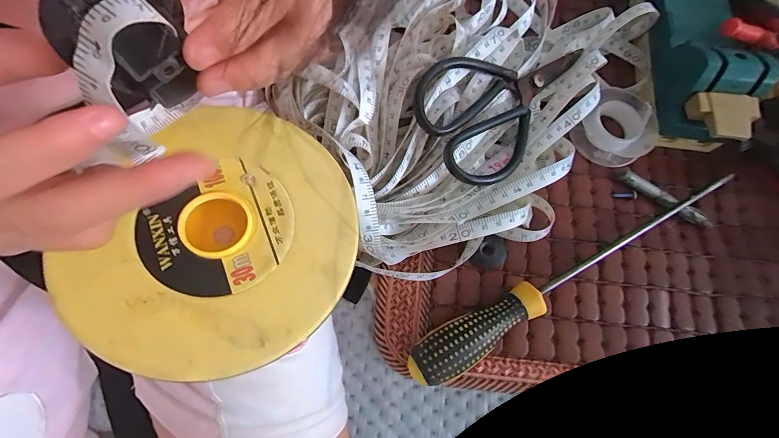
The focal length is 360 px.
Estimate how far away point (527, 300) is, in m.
0.244
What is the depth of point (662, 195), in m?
0.285
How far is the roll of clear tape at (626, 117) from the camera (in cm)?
30.2
